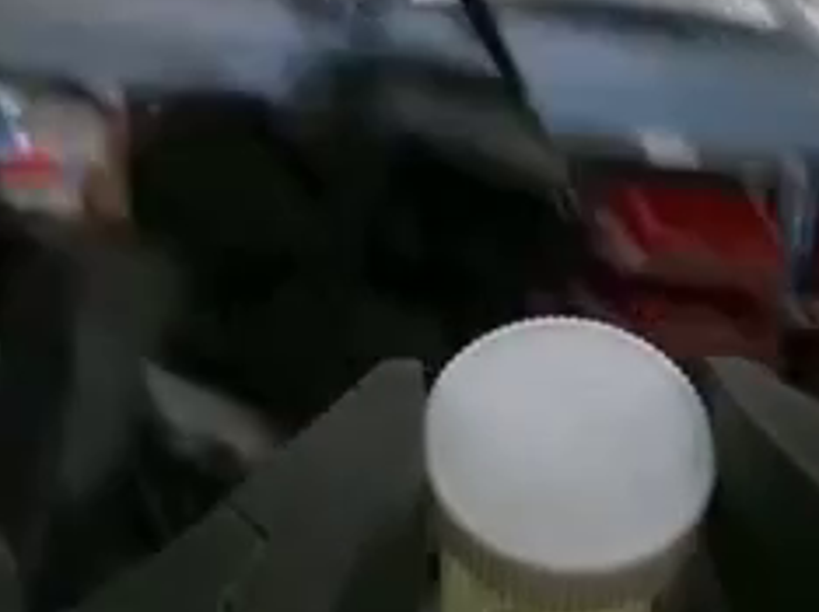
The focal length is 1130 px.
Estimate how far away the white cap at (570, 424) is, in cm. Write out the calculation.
Physical span ≈ 2.5 cm
Opposite edges: (570, 319), (570, 589)
Apparent span = 589 - 319 = 270 px
Depth = focal length * physical span / apparent span = 1130 * 2.5 / 270 = 10.5 cm
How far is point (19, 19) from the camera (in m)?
5.122
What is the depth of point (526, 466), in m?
0.096
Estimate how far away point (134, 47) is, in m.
5.111
